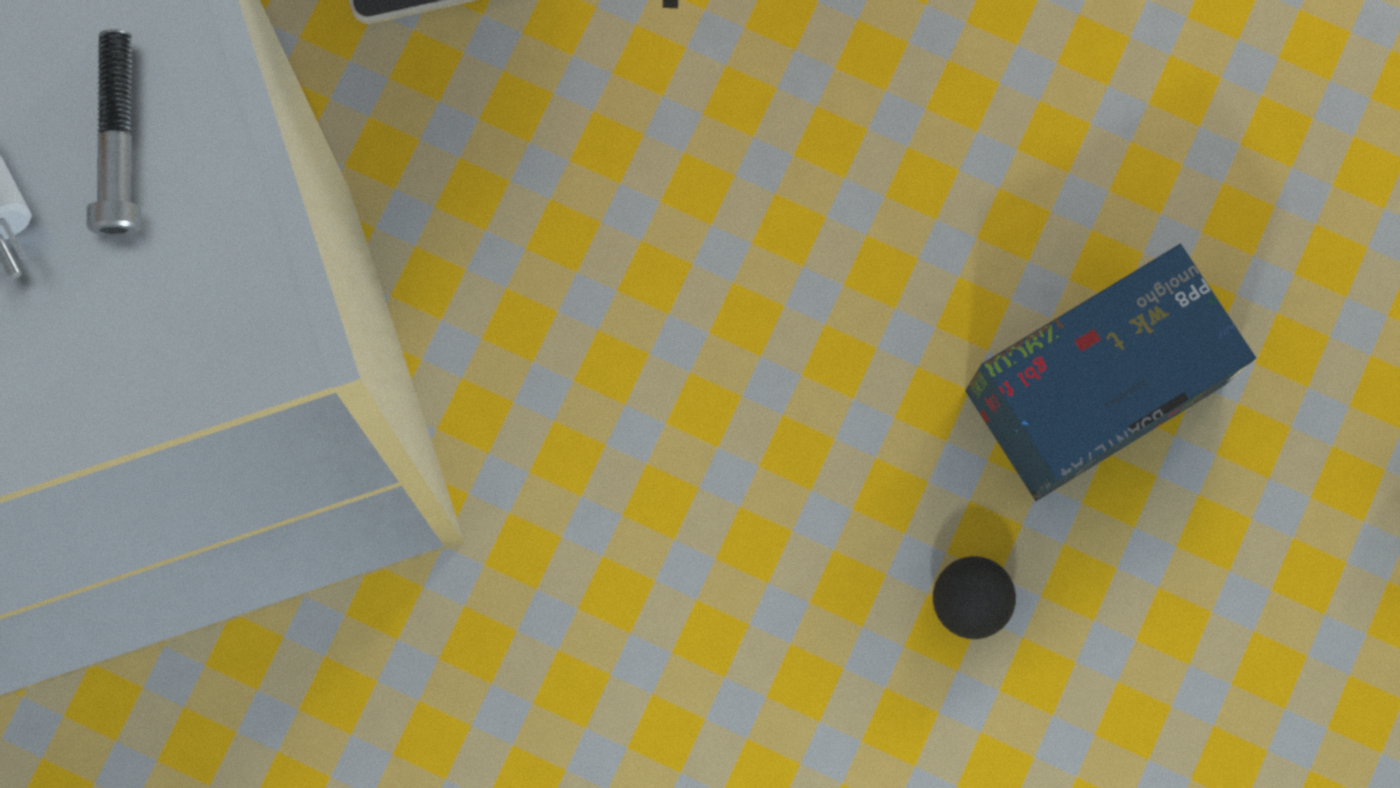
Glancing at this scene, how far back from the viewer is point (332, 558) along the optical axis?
1.313m

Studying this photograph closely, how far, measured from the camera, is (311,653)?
1.314 m

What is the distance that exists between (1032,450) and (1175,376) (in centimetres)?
8.0

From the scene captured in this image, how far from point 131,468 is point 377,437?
16.4cm

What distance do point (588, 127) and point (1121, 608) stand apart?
1.257 ft

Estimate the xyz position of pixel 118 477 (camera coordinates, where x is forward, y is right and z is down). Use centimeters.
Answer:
(109.7, -25.2, 3.6)

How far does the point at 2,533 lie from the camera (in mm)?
1092

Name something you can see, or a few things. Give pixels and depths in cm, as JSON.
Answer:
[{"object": "box", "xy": [1108, 371], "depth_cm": 126.9}, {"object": "bolt", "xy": [114, 140], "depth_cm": 88.1}]

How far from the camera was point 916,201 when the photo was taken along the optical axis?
4.470 feet

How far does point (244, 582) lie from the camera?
1.310 meters

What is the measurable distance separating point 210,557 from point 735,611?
274mm

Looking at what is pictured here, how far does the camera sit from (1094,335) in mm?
1272

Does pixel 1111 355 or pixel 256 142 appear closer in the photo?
pixel 256 142

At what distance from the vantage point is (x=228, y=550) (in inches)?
51.70

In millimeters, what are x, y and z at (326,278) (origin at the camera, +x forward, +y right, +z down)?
(887, -131, -41)

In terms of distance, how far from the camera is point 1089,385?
4.157 feet

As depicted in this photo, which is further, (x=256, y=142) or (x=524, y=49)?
(x=524, y=49)

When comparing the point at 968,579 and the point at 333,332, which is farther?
the point at 968,579
